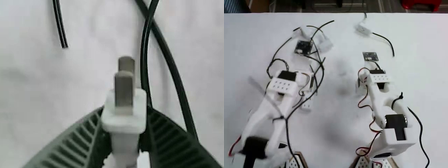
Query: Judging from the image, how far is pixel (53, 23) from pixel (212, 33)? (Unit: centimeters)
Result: 10.4 cm
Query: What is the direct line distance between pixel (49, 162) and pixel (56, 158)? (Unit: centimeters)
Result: 0.2 cm
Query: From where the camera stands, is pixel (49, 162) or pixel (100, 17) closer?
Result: pixel (49, 162)
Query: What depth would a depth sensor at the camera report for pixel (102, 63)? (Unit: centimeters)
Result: 19.7 cm
